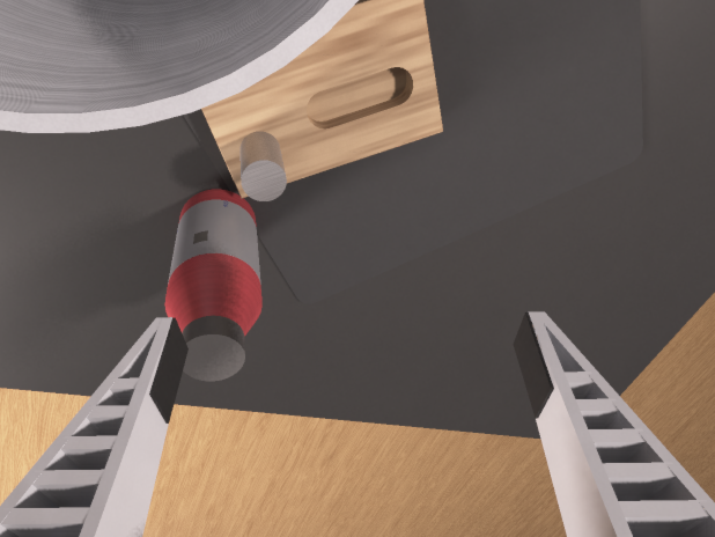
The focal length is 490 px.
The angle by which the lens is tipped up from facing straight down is 37°.
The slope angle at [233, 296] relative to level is 65°.
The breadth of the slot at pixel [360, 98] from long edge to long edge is 0.02 metres.
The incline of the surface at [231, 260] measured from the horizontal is 90°.
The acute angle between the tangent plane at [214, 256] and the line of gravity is 0°.
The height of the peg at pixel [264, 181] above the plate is 0.04 metres.
